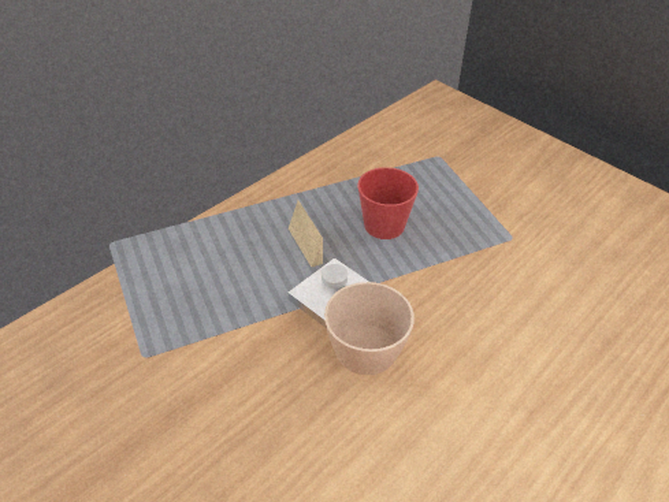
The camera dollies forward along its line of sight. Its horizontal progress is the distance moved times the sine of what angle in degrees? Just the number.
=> 45
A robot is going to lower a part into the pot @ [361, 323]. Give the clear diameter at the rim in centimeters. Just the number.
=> 10.3
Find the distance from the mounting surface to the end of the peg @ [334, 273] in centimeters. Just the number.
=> 1.1
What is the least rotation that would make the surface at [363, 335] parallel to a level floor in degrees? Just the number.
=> 0
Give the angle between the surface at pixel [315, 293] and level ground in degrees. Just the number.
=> 0
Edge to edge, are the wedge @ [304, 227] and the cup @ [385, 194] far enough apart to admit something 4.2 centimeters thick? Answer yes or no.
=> Yes.
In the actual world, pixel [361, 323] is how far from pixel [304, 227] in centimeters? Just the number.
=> 18.0
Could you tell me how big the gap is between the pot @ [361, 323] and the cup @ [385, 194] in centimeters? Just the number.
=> 14.1
